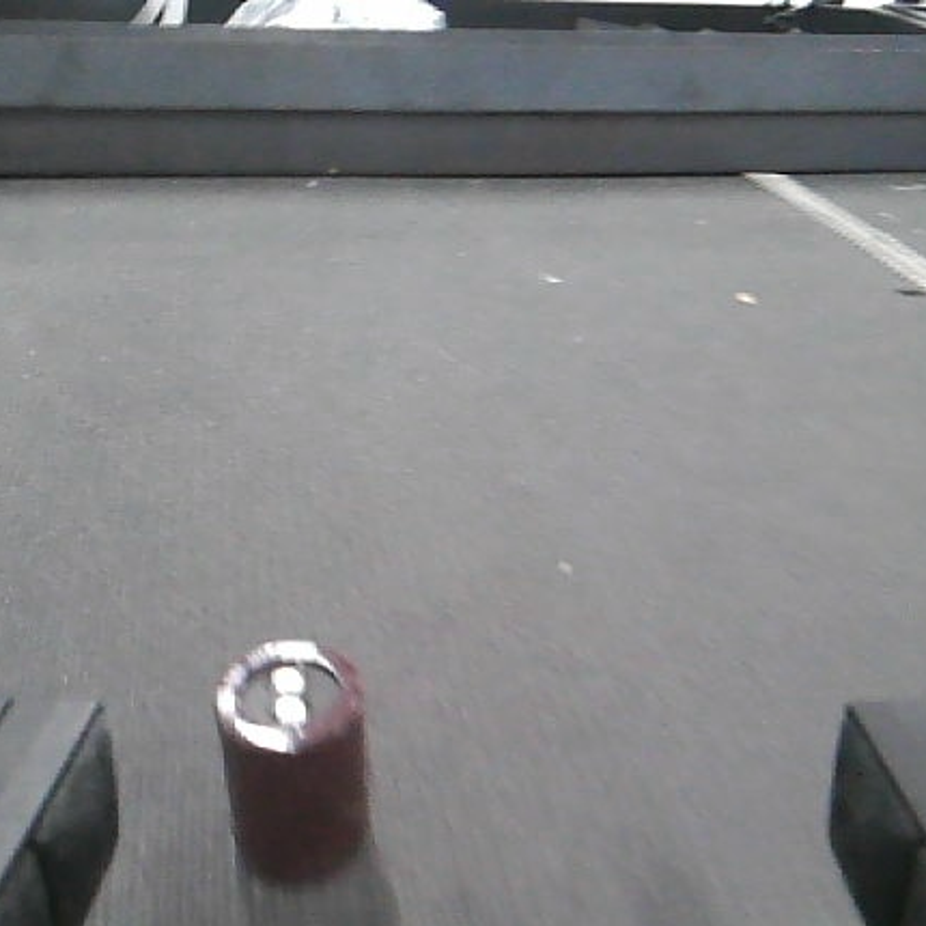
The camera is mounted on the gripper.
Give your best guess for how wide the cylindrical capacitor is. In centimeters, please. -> About 2.7 cm.
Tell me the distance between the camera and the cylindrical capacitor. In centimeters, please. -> About 20.4 cm.
